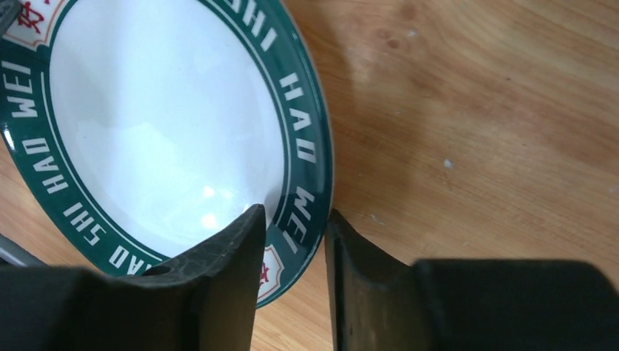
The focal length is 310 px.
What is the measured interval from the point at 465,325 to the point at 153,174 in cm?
18.3

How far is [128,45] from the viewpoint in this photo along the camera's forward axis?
150 mm

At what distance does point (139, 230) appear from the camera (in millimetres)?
202

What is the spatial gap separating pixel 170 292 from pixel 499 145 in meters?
0.117

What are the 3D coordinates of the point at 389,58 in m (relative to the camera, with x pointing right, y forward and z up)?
(0.031, 0.116, 0.043)

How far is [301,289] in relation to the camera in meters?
0.176

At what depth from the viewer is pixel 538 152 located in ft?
0.362

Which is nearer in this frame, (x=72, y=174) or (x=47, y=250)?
(x=72, y=174)

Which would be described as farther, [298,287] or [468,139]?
[298,287]

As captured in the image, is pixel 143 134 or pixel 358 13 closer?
pixel 358 13

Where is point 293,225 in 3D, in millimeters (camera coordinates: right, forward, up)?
(-6, 151, -25)

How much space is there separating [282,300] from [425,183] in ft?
0.362

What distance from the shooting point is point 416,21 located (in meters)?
0.109

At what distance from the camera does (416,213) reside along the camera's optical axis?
5.32 inches

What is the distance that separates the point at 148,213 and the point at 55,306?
179 millimetres

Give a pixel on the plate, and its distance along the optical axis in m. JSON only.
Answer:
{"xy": [160, 123], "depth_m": 0.163}

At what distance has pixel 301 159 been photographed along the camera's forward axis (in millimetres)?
138

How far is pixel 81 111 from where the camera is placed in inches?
7.03
